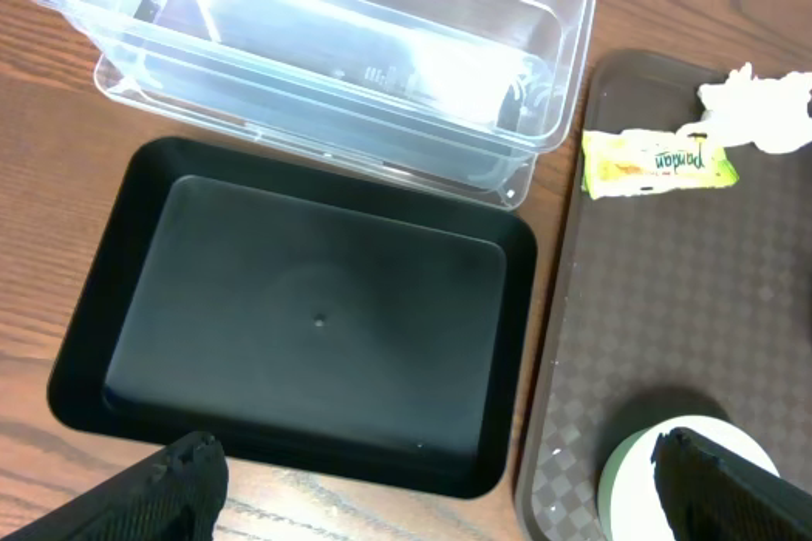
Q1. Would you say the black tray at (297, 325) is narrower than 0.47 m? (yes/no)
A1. Yes

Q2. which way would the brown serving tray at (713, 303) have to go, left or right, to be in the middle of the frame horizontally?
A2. Left

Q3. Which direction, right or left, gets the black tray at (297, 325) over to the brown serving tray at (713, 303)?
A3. Right

